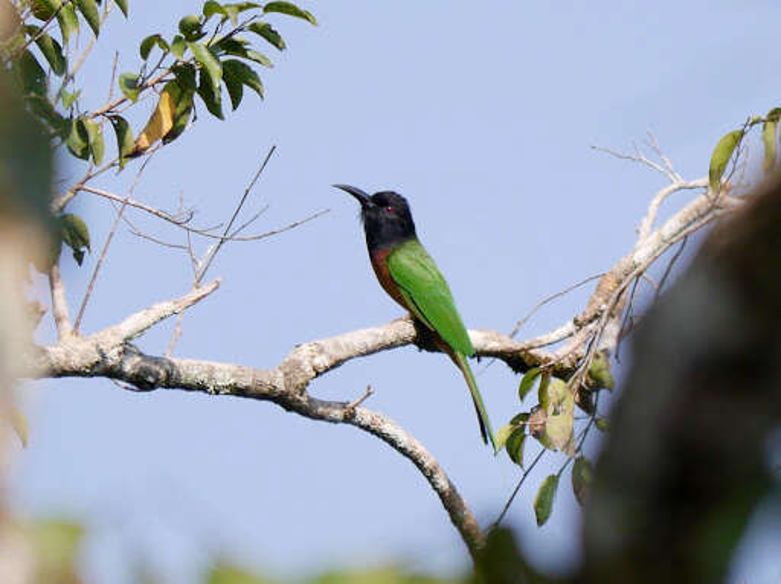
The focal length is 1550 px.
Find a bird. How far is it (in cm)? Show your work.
Location: (415, 282)
Edges: (348, 185), (494, 450)
Size in pixels = √((494 - 348)² + (450 - 185)²) = 303 px
True size ≈ 31.2 cm
Distance = focal length × true size / size in pixels = 1550 × 31.2 / 303 = 159.6 cm
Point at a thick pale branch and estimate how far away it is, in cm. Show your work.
Location: (263, 383)
Edges: (38, 351), (473, 516)
Size in pixels = √((473 - 38)² + (516 - 351)²) = 465 px
True size ≈ 33.5 cm
Distance = focal length × true size / size in pixels = 1550 × 33.5 / 465 = 111.7 cm
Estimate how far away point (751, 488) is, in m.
0.635
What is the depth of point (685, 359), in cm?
63.8
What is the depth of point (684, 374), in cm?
63.8
